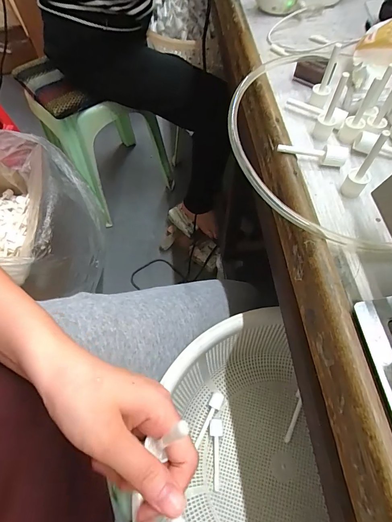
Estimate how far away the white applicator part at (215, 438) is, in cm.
42.1
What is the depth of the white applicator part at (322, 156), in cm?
30.1
